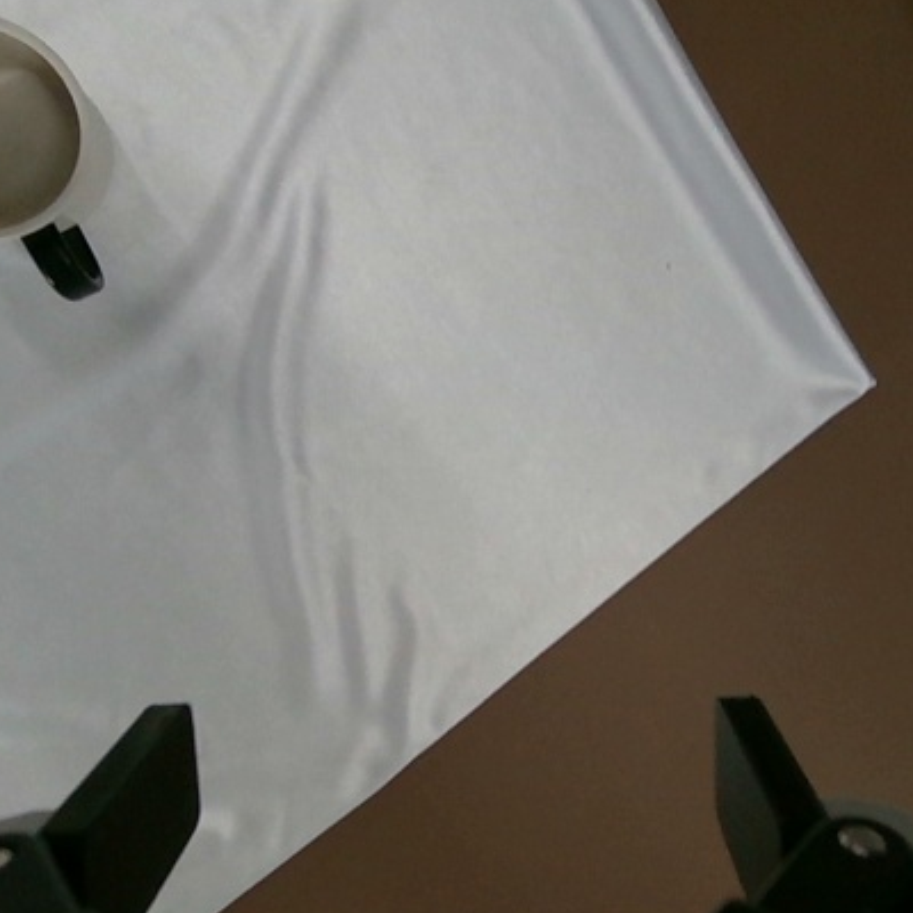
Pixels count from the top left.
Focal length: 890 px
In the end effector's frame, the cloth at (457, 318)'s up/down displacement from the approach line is 6 centimetres up.
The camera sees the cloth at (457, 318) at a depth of 52 centimetres.
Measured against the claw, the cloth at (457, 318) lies left.
